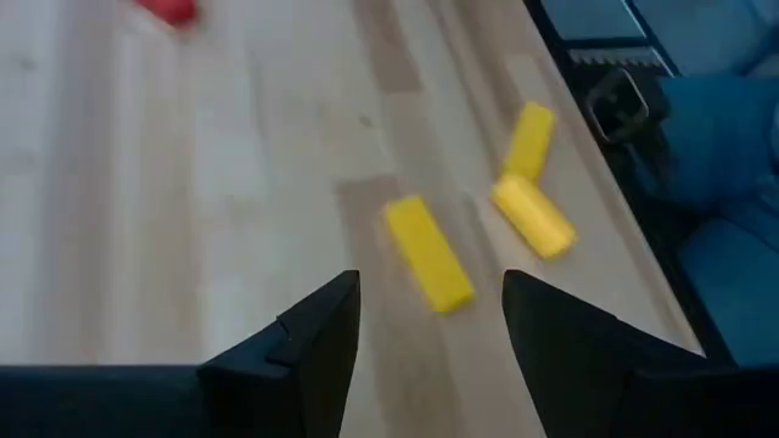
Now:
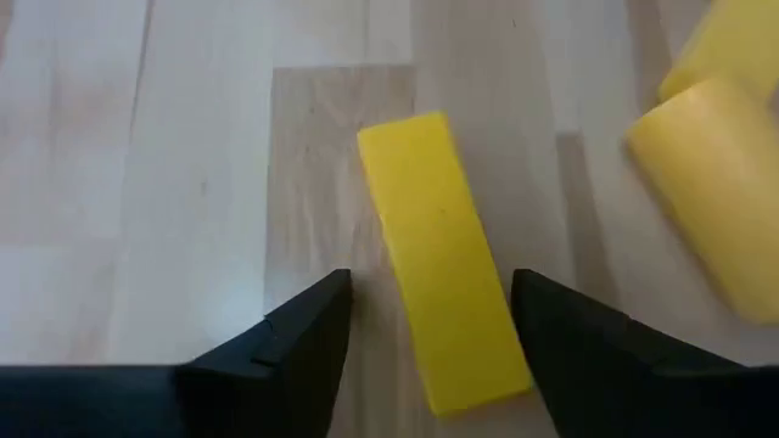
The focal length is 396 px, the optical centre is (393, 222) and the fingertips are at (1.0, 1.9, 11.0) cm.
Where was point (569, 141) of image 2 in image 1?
[468, 202]
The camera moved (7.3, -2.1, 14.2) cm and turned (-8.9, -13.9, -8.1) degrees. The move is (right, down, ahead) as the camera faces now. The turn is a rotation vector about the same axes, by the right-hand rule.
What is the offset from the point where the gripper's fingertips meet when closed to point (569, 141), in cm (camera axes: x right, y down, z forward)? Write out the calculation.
Match in image 1: (468, 202)
Lens distortion: small, but the point shifts too little to triangulate reliably
Estimated depth ≈ 12.3 cm
Right of the camera = (x - centre x) · depth / focal length = (569 - 393) · 12.3 / 396 = 5.5 cm
Down from the camera = (y - centre y) · depth / focal length = (141 - 222) · 12.3 / 396 = -2.5 cm
From the fingertips = (right, down, depth) - fingertips = (5.5, -2.5, 12.3) - (1.0, 1.9, 11.0) = (4.5, -4.4, 1.3) cm
Would the fingertips close on that exact spot? no
